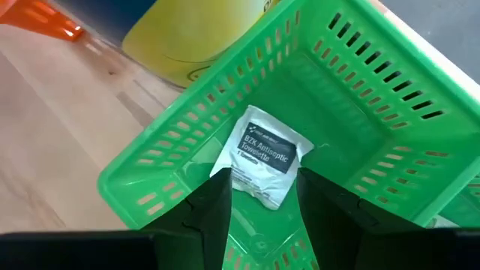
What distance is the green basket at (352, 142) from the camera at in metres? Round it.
0.16
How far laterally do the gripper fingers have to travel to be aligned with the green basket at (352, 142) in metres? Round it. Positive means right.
0.06
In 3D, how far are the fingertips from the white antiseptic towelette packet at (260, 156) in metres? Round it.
0.05
